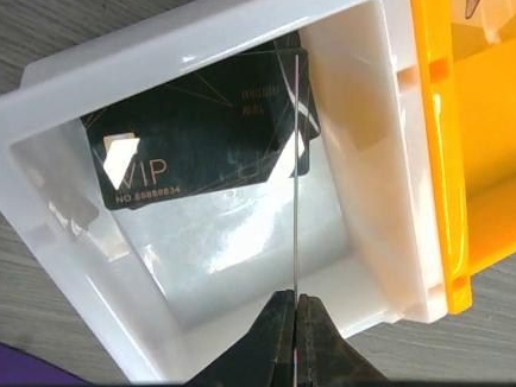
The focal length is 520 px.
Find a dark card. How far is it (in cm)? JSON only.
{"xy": [192, 139], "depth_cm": 19.7}
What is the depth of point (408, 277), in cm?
20.9
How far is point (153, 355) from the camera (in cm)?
17.2
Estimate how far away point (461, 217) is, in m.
0.184
